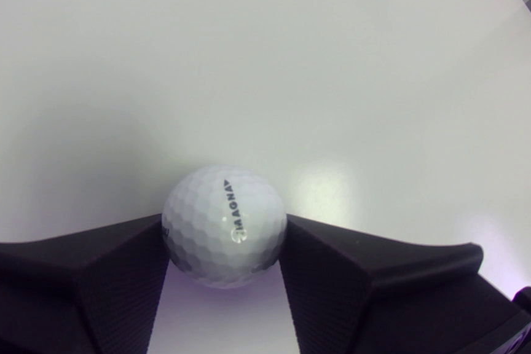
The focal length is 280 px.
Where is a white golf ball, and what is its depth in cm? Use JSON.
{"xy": [225, 225], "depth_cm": 10.3}
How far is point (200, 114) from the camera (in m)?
0.126
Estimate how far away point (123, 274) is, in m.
0.076
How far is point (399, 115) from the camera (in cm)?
12.7
